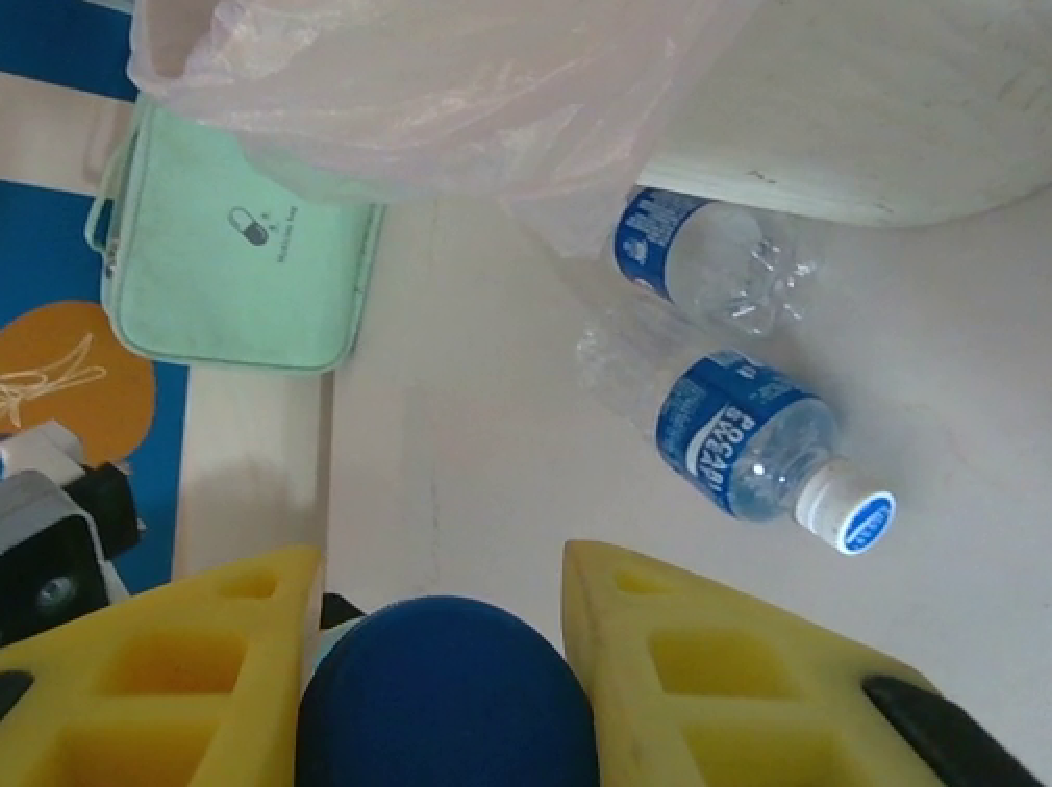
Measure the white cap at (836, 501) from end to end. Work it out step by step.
Actual span ≈ 3.3 cm
Endpoints: (809, 483), (881, 532)
Span in the image = sqrt((881 - 809)^2 + (532 - 483)^2) = 87 px
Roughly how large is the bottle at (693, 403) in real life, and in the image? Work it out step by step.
Actual span ≈ 15.7 cm
Endpoints: (587, 335), (886, 528)
Span in the image = sqrt((886 - 587)^2 + (528 - 335)^2) = 356 px
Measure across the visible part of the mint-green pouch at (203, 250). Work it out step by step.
Actual span ≈ 25.3 cm
Endpoints: (94, 204), (358, 317)
Span in the image = sqrt((358 - 94)^2 + (317 - 204)^2) = 287 px
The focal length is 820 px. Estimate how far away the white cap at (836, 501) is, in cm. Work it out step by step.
Distance from the camera = focal length * actual span / span in the image = 820 * 3.3 / 87 = 31.1 cm
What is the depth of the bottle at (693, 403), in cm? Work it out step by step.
Distance from the camera = focal length * actual span / span in the image = 820 * 15.7 / 356 = 36.2 cm
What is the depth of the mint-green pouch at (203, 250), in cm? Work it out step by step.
Distance from the camera = focal length * actual span / span in the image = 820 * 25.3 / 287 = 72.3 cm
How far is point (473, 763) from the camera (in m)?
0.066
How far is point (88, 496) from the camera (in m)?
0.197
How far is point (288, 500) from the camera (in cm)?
85.1
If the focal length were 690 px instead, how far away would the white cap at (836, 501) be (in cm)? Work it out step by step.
Distance from the camera = focal length * actual span / span in the image = 690 * 3.3 / 87 = 26.2 cm
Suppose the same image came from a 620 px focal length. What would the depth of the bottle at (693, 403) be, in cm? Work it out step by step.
Distance from the camera = focal length * actual span / span in the image = 620 * 15.7 / 356 = 27.3 cm
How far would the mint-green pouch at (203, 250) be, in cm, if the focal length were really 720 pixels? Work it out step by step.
Distance from the camera = focal length * actual span / span in the image = 720 * 25.3 / 287 = 63.5 cm
